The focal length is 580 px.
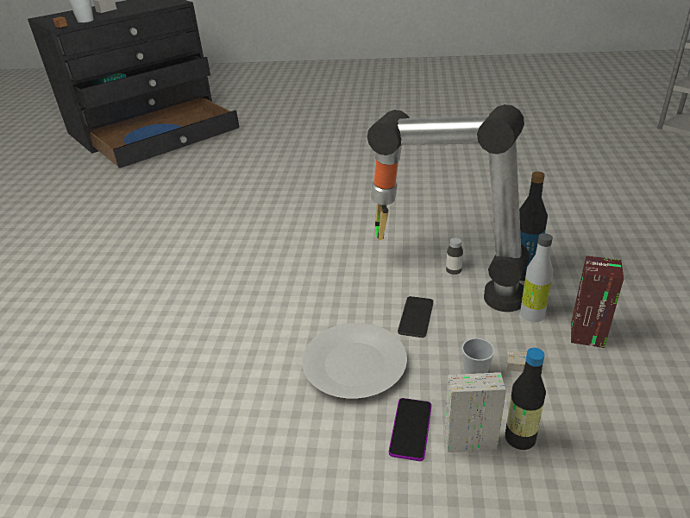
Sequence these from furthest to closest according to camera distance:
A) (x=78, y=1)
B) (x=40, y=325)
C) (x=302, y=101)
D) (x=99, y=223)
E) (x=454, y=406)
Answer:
(x=302, y=101)
(x=78, y=1)
(x=99, y=223)
(x=40, y=325)
(x=454, y=406)

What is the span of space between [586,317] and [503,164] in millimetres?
394

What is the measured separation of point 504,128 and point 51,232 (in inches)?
58.79

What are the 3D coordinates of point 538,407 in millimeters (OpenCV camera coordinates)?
(355, 271, 1058)

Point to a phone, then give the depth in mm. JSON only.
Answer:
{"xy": [410, 429], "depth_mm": 1170}

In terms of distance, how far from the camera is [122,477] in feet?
3.692

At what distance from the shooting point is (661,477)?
3.480 feet

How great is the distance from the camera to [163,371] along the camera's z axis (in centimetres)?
135.5

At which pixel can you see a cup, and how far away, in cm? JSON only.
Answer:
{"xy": [477, 352], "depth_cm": 129.1}

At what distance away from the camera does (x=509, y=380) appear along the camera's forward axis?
1.273 metres

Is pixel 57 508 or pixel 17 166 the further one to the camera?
pixel 17 166

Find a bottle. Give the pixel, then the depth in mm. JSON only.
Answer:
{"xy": [454, 256], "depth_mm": 1563}

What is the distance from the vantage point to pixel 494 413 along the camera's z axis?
106.4cm

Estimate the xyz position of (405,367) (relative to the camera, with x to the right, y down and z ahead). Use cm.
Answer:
(13.6, 24.2, 129.1)

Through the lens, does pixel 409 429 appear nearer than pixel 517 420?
No

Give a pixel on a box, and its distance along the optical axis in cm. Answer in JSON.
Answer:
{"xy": [596, 300], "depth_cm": 127.0}

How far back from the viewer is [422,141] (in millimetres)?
1312

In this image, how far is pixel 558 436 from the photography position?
114.7 cm

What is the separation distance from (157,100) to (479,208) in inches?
58.47

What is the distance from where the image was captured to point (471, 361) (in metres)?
1.232

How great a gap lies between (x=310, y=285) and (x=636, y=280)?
0.870 meters
